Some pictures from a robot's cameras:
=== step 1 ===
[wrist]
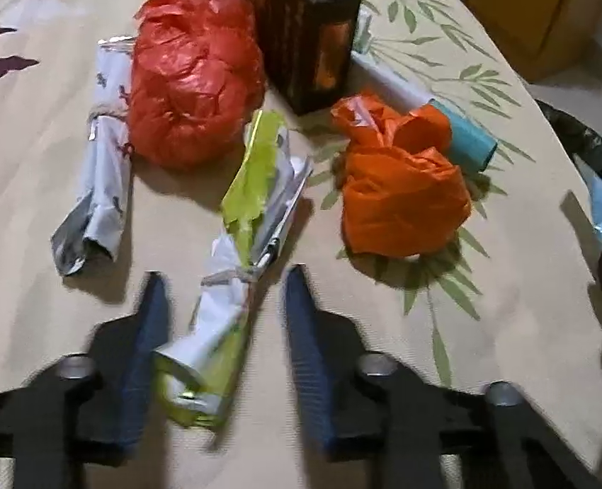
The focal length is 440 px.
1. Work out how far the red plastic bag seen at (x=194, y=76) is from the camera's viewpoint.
0.121m
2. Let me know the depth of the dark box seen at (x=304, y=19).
0.134m
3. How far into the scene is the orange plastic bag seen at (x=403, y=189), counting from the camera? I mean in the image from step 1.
0.117m
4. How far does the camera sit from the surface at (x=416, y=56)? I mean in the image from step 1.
0.200m
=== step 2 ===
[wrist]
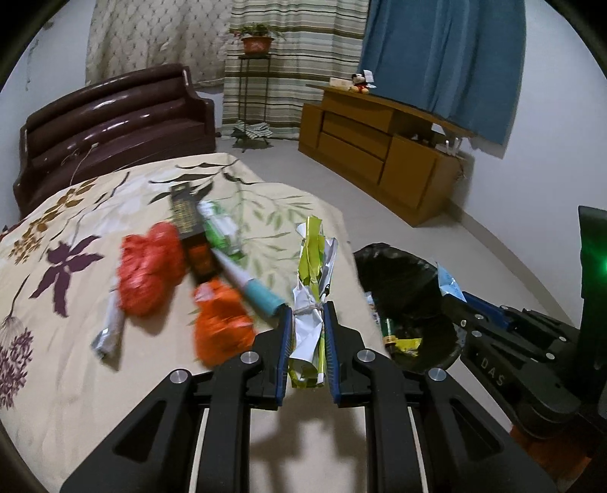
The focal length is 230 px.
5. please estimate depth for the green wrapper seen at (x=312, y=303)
0.113m
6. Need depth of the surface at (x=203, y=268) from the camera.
0.170m
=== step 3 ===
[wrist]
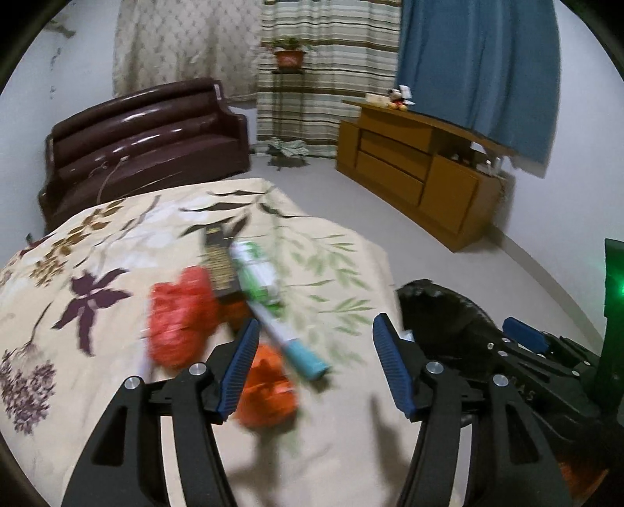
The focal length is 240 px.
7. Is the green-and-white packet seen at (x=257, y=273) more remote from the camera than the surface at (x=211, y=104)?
No
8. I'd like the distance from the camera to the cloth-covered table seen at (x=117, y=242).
0.250m
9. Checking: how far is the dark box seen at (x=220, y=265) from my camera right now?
0.163m
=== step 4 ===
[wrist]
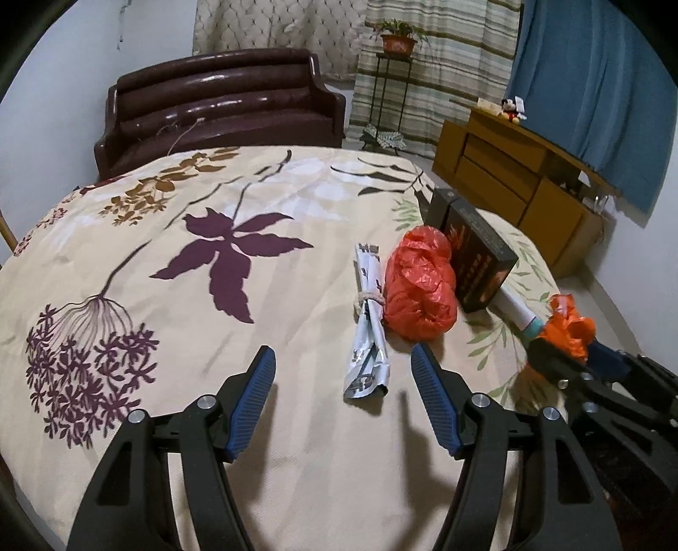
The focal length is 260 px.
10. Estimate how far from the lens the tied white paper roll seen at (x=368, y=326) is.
0.143m
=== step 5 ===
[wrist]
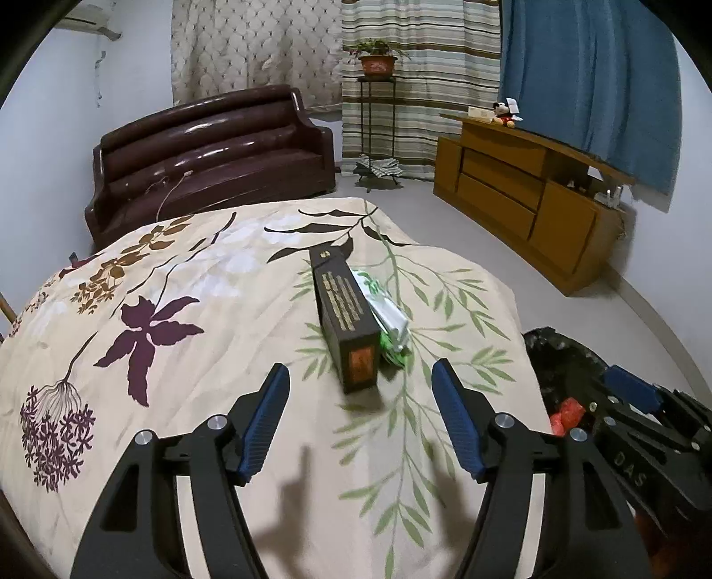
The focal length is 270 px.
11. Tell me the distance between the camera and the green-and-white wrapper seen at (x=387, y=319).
0.178m
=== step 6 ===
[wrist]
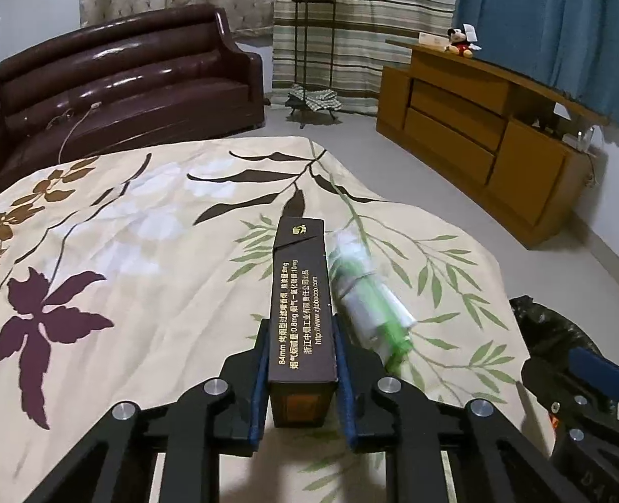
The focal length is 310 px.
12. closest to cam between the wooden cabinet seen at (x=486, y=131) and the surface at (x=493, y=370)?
The surface at (x=493, y=370)
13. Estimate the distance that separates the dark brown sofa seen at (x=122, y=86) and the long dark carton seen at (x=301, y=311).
2.176m
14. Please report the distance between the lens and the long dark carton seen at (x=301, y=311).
0.109m
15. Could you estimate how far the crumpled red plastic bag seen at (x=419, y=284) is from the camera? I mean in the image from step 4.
0.136m
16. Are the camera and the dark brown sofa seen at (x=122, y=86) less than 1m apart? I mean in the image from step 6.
No
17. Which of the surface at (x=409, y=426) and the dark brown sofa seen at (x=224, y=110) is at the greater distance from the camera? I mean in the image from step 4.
The dark brown sofa seen at (x=224, y=110)
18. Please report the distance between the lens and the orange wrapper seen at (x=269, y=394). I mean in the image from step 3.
0.119m
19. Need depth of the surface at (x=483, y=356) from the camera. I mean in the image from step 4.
0.149m
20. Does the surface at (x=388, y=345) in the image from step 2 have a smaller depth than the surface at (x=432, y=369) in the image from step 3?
No
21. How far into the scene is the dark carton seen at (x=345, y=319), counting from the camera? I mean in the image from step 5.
0.140m
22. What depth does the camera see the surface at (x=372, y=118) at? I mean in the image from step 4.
1.957m
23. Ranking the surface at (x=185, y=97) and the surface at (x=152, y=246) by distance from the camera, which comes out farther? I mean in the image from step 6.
The surface at (x=185, y=97)
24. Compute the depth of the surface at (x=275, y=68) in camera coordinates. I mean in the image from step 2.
1.717m
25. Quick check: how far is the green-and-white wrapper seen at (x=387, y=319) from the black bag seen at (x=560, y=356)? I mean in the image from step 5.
0.311m
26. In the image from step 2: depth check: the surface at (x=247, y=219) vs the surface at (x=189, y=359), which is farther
The surface at (x=247, y=219)
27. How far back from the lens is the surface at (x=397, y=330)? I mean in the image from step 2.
0.403m
